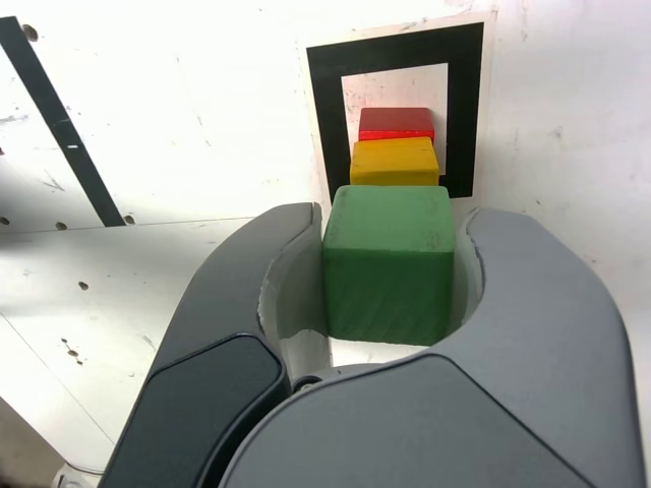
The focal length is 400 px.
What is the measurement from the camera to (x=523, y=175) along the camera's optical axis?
0.258 m

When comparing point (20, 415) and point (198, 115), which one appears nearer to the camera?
point (198, 115)

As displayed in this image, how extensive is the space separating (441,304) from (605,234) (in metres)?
0.234

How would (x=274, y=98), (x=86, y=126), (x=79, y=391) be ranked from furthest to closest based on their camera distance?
(x=79, y=391) → (x=86, y=126) → (x=274, y=98)

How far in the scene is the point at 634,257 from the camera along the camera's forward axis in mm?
284

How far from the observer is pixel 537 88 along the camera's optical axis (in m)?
0.227

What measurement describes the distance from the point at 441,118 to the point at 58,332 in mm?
429

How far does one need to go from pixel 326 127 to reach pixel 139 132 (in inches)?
5.07

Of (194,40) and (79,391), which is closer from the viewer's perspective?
(194,40)

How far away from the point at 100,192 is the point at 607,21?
34.3 cm

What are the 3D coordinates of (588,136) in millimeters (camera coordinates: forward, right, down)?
(239, 161, -66)

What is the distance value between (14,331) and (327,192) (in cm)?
38.8

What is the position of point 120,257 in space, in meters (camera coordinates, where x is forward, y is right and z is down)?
(0.342, -0.175, 0.011)

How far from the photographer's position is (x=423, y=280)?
110 millimetres

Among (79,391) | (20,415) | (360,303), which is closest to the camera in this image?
(360,303)

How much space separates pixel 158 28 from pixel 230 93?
0.053 m

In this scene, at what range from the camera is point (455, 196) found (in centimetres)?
27.3

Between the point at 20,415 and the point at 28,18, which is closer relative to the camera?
the point at 28,18

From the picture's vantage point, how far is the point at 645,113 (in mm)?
228

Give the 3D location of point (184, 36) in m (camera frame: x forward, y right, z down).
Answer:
(0.232, -0.081, -0.123)

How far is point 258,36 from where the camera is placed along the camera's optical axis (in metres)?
0.227

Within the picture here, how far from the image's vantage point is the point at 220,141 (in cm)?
26.8

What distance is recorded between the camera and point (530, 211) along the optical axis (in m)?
0.272
